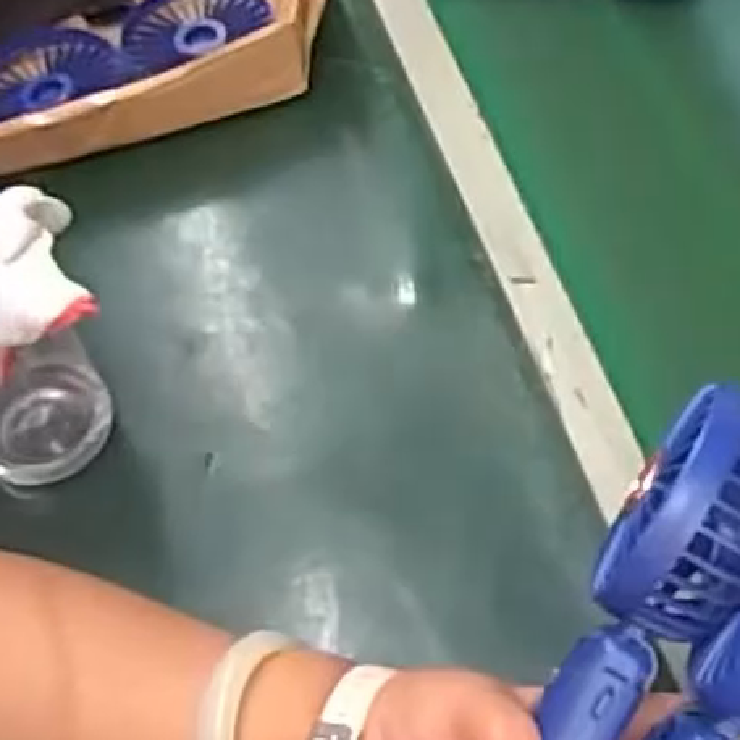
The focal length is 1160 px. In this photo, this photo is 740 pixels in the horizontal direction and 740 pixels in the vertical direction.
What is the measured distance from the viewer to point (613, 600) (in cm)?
36.6

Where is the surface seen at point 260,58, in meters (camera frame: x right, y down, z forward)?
(-0.055, -0.163, 0.627)

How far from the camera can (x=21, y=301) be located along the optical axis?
17.58 inches

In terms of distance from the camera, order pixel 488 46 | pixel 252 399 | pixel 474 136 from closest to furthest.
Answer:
pixel 252 399
pixel 474 136
pixel 488 46

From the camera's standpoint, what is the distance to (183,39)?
0.673 meters

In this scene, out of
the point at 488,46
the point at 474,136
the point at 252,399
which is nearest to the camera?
the point at 252,399

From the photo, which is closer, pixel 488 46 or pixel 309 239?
pixel 309 239

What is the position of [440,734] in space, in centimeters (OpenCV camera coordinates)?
(2.3, 12.0, 37.5)

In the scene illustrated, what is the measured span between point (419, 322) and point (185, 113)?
0.579 feet

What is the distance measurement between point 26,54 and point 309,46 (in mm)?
157

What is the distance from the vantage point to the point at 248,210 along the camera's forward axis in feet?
2.043

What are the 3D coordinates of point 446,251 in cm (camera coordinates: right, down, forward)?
(4.0, -6.0, 59.1)

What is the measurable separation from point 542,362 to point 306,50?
0.224 metres

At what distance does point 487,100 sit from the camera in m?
0.698

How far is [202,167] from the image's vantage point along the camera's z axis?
0.653 meters

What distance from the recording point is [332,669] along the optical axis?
42.9 centimetres

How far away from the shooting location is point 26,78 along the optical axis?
0.668 meters

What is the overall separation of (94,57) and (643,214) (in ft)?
1.056

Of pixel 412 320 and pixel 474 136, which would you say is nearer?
pixel 412 320

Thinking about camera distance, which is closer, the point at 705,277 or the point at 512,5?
the point at 705,277

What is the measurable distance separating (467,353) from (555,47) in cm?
24.5

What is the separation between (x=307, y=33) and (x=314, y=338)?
0.183 m

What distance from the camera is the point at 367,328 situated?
571 mm
